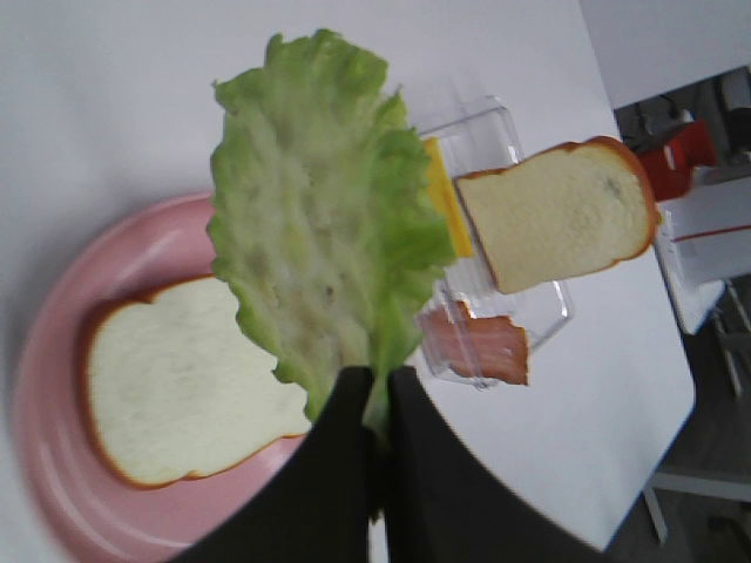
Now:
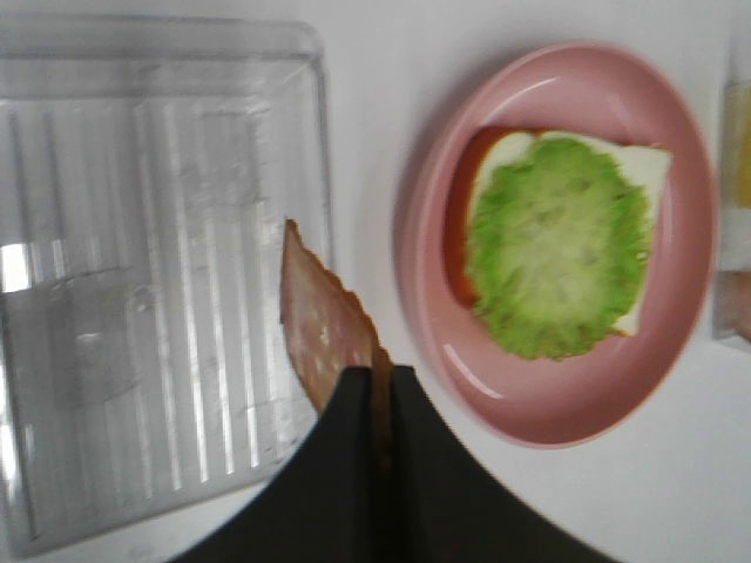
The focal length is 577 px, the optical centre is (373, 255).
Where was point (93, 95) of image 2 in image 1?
out of view
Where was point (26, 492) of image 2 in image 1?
out of view
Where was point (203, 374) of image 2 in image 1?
out of view
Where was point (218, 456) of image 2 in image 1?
out of view
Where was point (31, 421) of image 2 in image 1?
out of view
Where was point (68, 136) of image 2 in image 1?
out of view
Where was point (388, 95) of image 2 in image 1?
out of view
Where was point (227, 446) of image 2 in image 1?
out of view
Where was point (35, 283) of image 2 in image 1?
out of view
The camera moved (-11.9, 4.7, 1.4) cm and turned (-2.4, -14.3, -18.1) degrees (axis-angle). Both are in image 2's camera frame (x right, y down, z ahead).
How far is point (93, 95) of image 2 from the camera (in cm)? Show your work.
Match in image 1: out of view, so can't triangulate
Estimated depth ≈ 22.5 cm
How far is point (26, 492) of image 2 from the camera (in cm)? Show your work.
Match in image 1: out of view, so can't triangulate
Estimated depth ≈ 22.7 cm
